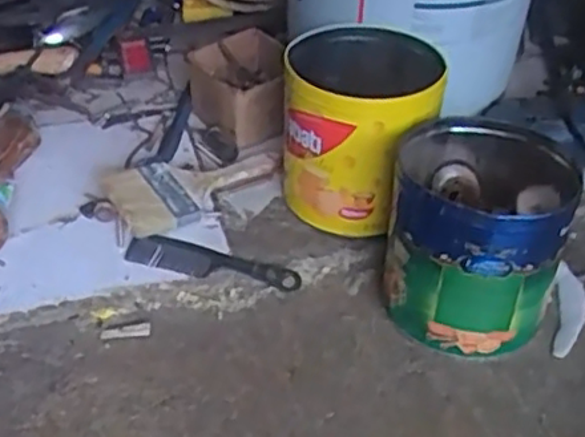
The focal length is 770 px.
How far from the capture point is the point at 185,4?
1.02 m

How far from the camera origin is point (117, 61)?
94.0 centimetres

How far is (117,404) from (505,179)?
1.300ft

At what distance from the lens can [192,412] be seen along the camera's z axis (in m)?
0.61

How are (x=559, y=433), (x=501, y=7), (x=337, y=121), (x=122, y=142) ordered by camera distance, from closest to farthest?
(x=559, y=433) < (x=337, y=121) < (x=501, y=7) < (x=122, y=142)

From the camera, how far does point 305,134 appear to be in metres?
0.69

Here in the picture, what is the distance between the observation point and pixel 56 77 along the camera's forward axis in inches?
35.59

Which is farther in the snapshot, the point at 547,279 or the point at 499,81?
the point at 499,81

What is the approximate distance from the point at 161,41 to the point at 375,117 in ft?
1.42

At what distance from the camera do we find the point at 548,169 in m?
0.67

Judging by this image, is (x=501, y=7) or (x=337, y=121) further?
(x=501, y=7)

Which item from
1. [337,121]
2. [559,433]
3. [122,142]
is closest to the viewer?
[559,433]

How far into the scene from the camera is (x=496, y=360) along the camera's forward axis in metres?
0.65

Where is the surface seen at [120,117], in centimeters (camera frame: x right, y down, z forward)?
(-19.7, -11.6, 88.3)

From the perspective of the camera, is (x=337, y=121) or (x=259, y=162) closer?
(x=337, y=121)

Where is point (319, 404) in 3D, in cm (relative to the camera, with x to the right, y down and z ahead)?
(2.2, 14.7, 60.9)

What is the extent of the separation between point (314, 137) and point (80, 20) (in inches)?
17.75

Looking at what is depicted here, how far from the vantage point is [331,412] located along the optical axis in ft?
1.98

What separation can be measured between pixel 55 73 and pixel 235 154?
0.26m

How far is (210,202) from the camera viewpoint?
0.77 m

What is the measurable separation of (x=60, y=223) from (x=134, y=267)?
0.10 m

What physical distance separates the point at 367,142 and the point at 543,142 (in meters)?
0.15

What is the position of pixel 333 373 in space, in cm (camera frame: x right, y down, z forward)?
(3.3, 12.8, 63.2)
